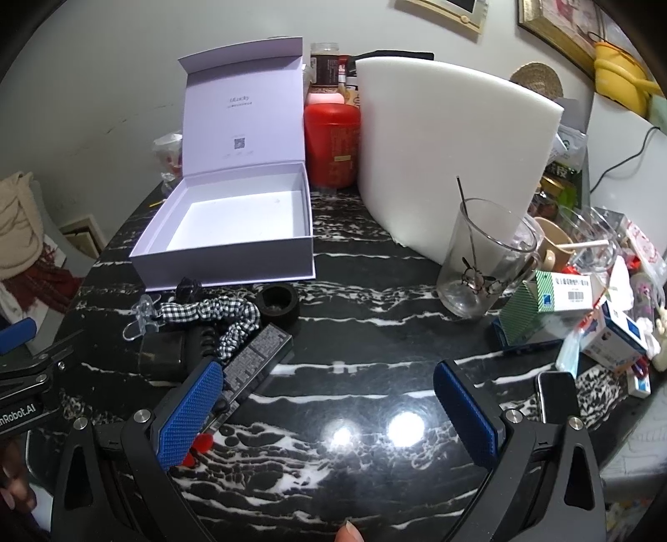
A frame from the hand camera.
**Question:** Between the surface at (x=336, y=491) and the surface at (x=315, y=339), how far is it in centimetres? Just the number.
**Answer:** 14.2

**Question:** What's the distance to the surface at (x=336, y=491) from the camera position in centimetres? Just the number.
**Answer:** 14.7

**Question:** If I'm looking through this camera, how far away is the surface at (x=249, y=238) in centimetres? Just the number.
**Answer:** 34.3

